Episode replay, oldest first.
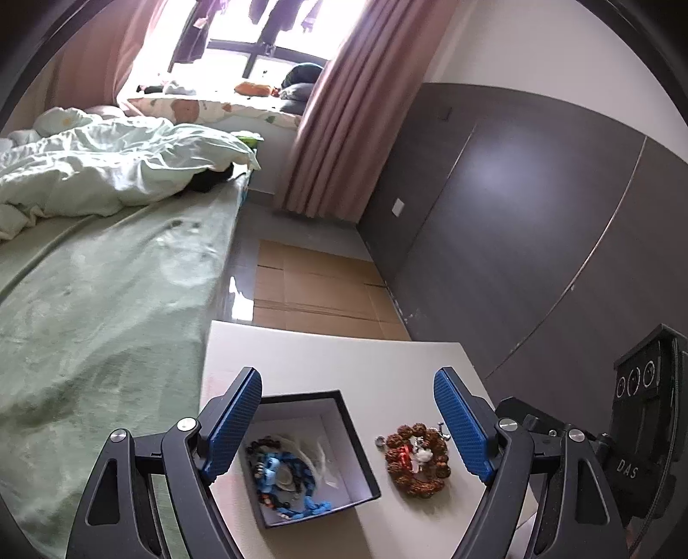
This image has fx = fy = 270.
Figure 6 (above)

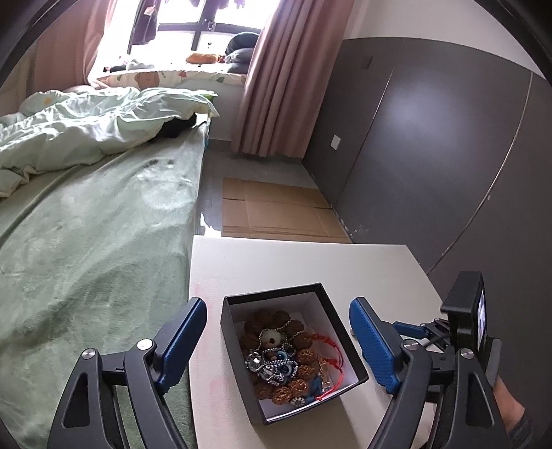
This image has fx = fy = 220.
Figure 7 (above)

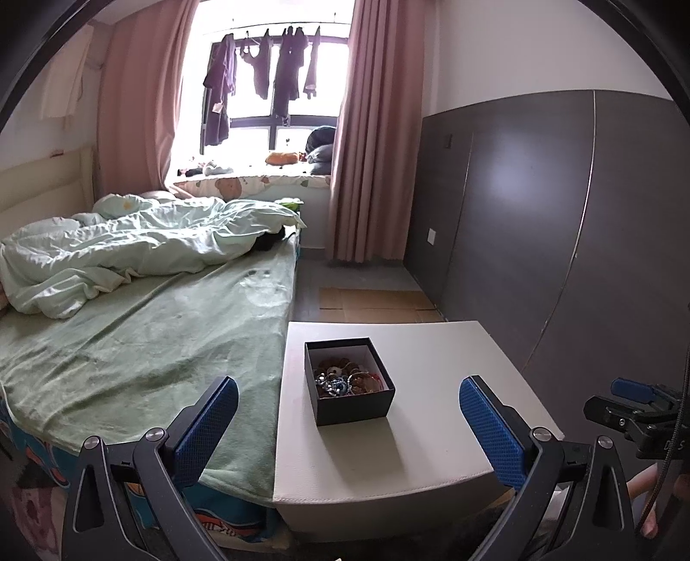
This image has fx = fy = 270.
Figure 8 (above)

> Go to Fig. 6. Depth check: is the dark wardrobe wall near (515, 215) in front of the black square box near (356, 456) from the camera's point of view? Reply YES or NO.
NO.
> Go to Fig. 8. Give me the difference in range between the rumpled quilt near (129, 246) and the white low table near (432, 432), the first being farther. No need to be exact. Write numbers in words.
Eleven inches.
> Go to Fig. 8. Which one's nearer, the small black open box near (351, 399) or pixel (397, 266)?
The small black open box near (351, 399).
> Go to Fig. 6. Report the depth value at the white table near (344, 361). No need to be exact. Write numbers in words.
Fourteen inches.
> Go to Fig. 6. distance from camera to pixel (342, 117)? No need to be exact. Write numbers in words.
Forty-nine inches.
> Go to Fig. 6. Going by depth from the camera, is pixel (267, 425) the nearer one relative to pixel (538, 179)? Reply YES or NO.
YES.
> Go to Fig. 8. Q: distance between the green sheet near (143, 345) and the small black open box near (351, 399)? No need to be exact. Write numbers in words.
Sixteen inches.
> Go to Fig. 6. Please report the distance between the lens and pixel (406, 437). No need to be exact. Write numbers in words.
Eleven inches.
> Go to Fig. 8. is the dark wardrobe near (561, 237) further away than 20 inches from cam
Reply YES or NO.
YES.
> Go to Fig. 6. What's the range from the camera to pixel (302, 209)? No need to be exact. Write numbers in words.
Sixty-three inches.
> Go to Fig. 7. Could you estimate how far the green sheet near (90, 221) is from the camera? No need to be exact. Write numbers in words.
Ten inches.
